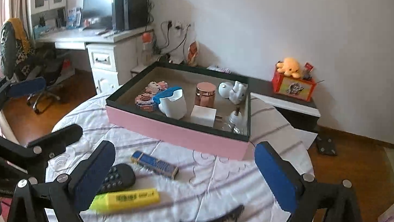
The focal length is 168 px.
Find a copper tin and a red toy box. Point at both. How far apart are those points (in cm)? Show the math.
Copper tin: pixel (205, 93), depth ≈ 36.4 cm
Red toy box: pixel (294, 83), depth ≈ 101.4 cm
Difference in the image plane ≈ 75.5 cm
Depth difference = 101.4 - 36.4 = 65.0 cm
Total distance = √(difference in the image plane² + depth difference²) = √(75.5² + 65.0²) = 99.6 cm
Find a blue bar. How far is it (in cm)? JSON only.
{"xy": [154, 164], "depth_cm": 24.4}
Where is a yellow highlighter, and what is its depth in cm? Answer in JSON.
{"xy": [125, 200], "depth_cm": 18.4}
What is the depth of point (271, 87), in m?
1.181
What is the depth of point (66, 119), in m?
0.319
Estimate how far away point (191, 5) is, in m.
1.214
